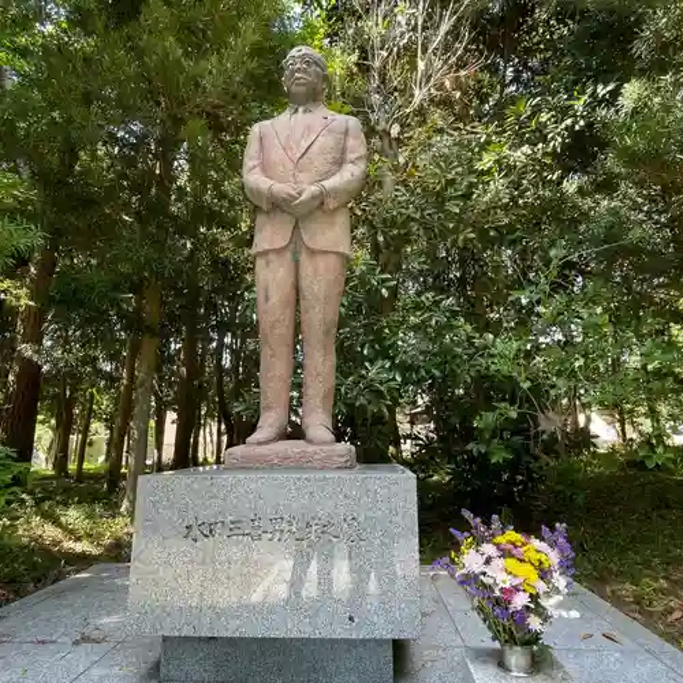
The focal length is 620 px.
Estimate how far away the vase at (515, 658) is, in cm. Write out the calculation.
Edges: (500, 660), (533, 660)
Physical size ≈ 13.4 cm
Apparent size = 533 − 500 = 33 px
Depth = focal length × physical size ÷ apparent size = 620 × 13.4 ÷ 33 = 251.8 cm
